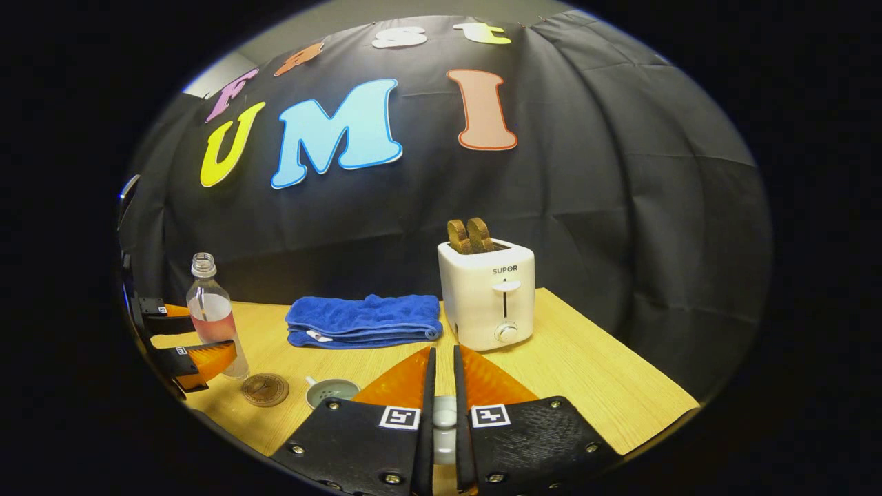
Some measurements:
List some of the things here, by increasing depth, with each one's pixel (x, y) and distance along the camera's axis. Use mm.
1. white toaster: [488, 297]; 277 mm
2. bread slice: [459, 240]; 355 mm
3. bread slice: [481, 241]; 358 mm
4. blue towel: [374, 321]; 376 mm
5. colorful letter cutout: [363, 114]; 410 mm
6. colorful letter cutout: [486, 129]; 456 mm

